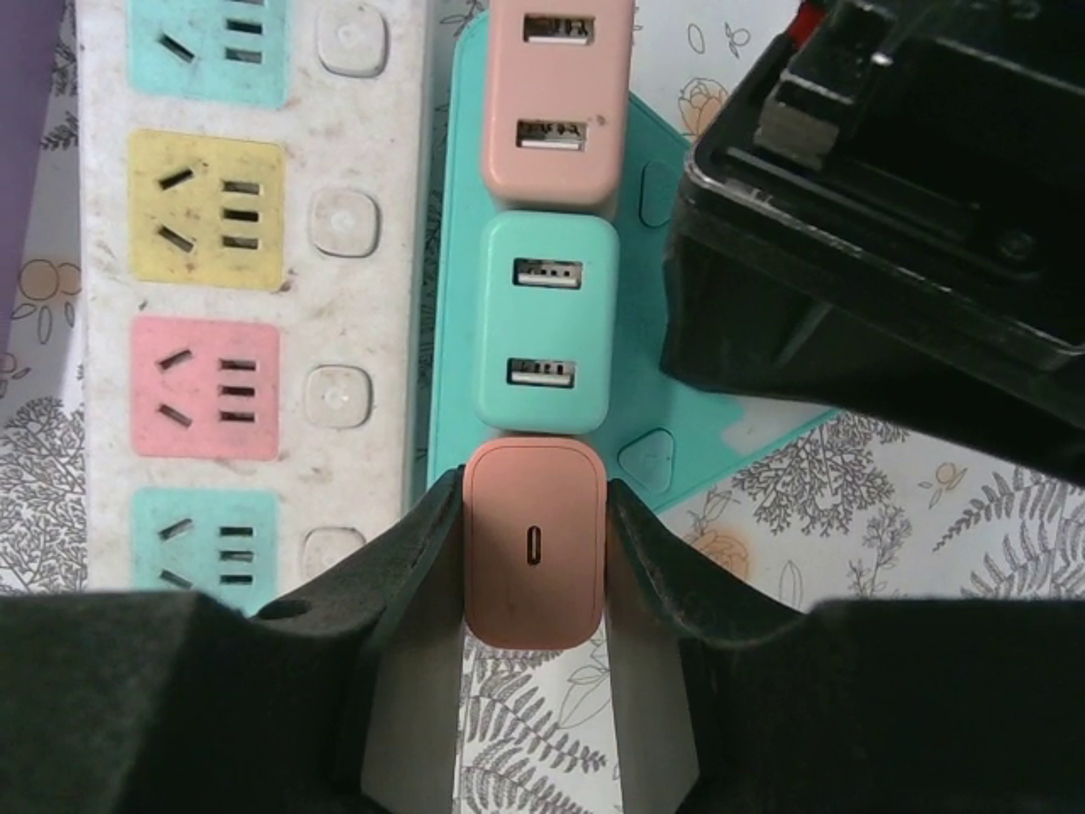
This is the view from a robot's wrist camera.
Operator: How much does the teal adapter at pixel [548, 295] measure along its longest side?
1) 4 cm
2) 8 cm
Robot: 1)
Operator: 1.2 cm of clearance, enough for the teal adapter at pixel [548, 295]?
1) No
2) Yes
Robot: 1)
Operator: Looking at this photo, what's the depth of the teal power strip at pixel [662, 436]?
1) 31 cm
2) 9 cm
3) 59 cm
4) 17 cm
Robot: 4)
